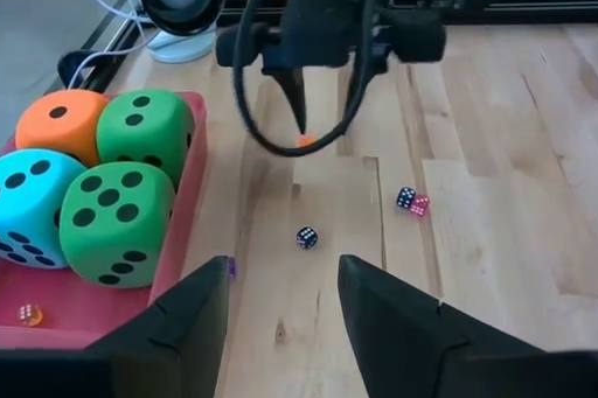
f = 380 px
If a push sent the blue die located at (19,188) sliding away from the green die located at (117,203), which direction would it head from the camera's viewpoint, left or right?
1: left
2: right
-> 1
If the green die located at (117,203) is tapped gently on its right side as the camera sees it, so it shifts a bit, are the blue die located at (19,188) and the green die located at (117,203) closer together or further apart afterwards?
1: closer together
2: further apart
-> 1
